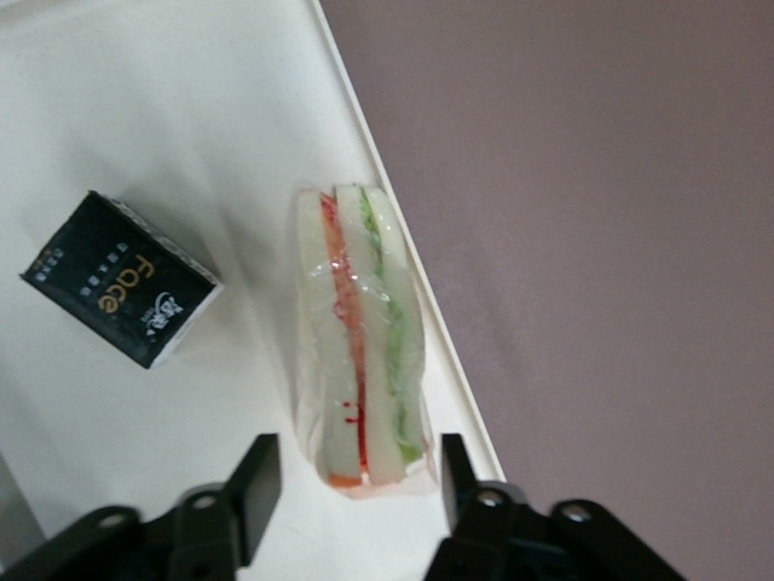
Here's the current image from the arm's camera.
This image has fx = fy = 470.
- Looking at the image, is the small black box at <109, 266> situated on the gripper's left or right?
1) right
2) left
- 2
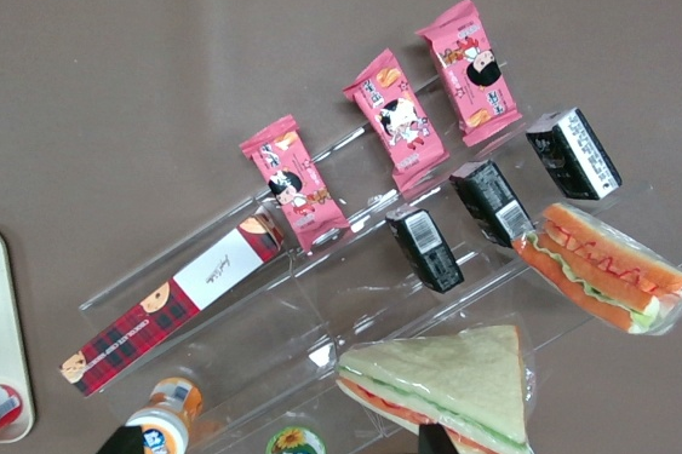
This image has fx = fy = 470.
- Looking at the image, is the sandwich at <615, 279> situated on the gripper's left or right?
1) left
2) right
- 2
